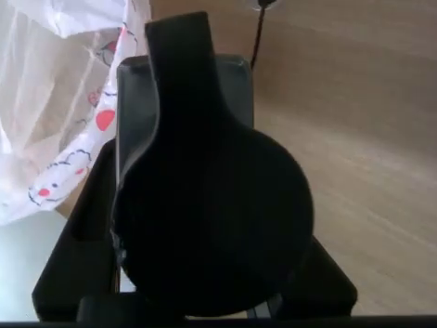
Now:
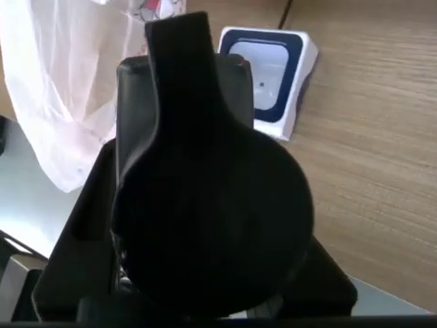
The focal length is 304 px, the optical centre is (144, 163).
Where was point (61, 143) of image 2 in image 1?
out of view
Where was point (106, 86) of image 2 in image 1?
[55, 118]
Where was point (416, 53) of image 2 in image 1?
[345, 163]
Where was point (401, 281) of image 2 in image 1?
out of view
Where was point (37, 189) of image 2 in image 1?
out of view
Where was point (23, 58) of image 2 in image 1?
out of view
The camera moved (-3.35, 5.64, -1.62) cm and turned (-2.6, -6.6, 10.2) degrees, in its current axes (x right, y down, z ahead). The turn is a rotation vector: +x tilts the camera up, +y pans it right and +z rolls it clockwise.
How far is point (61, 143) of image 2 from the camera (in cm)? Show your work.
Match in image 1: out of view, so can't triangulate
Estimated depth ~ 42.7 cm
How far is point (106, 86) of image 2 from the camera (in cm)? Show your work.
Match in image 1: (55, 118)
Lens distortion: small
Corrected for the turn = (55, 118) rotated by (2.6, 6.6, -10.2) degrees = (84, 118)
Disparity in y = 118 - 86 = 32 px
Pixels from centre = 118 - 163 = -45 px
Depth = (focal length * move down - pixels from centre * move ahead) / disparity = (304 * 5.64 - (-45) * (-1.62)) / 32 = (1714.56 - 72.9) / 32 = 1641.66 / 32 = 51.3 cm
